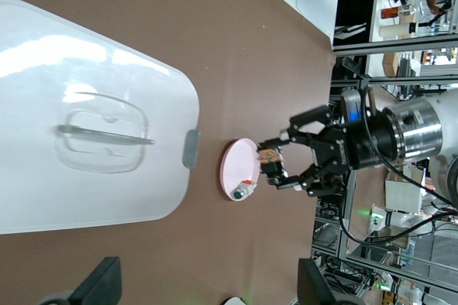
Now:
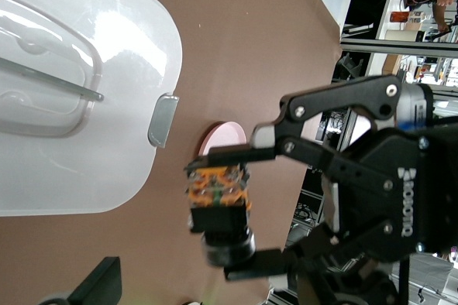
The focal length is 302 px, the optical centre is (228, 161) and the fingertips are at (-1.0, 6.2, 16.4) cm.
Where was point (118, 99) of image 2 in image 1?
[161, 140]
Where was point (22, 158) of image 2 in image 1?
[110, 187]
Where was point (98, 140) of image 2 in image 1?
[152, 169]
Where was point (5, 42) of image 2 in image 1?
[96, 119]
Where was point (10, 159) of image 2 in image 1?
[104, 188]
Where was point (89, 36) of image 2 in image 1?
[139, 105]
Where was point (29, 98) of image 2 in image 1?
[111, 150]
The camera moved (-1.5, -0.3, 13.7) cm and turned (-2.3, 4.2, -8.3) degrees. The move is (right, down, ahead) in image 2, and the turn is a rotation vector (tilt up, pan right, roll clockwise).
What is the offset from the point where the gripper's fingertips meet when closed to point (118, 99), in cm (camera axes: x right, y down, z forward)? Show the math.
In image 1: (161, 140)
Lens distortion: small
With the camera's turn undone = (161, 140) rotated by (2.3, -4.2, 8.3) degrees = (142, 116)
Parallax in x = 142 - 118 = 24 px
Pixels from centre = 142 - 228 = -86 px
Depth = (focal length * move right - pixels from centre * move ahead) / parallax = (302 * (-1.5) - (-86) * 13.7) / 24 = (-453 - (-1178.2)) / 24 = 725.2 / 24 = 30.2 cm
Right of the camera = (x - centre x) * depth / focal length = (118 - 228) * 30.2 / 302 = -11.0 cm
Down from the camera = (y - centre y) * depth / focal length = (99 - 161) * 30.2 / 302 = -6.2 cm
Offset = (right, down, depth) - fingertips = (-11.0, -6.2, 30.2) - (-1.0, 6.2, 16.4) = (-10.0, -12.4, 13.8) cm
Would the fingertips close on that exact spot? no
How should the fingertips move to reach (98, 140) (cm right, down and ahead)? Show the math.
In image 1: (152, 169)
Lens distortion: small
With the camera's turn undone = (152, 169) rotated by (2.3, -4.2, 8.3) degrees = (129, 144)
Parallax in x = 129 - 98 = 31 px
Pixels from centre = 129 - 228 = -99 px
Depth = (focal length * move right - pixels from centre * move ahead) / parallax = (302 * (-1.5) - (-99) * 13.7) / 31 = (-453 - (-1356.3)) / 31 = 903.3 / 31 = 29.1 cm
Right of the camera = (x - centre x) * depth / focal length = (98 - 228) * 29.1 / 302 = -12.5 cm
Down from the camera = (y - centre y) * depth / focal length = (140 - 161) * 29.1 / 302 = -2.0 cm
Offset = (right, down, depth) - fingertips = (-12.5, -2.0, 29.1) - (-1.0, 6.2, 16.4) = (-11.5, -8.2, 12.7) cm
Would the fingertips close on that exact spot? no
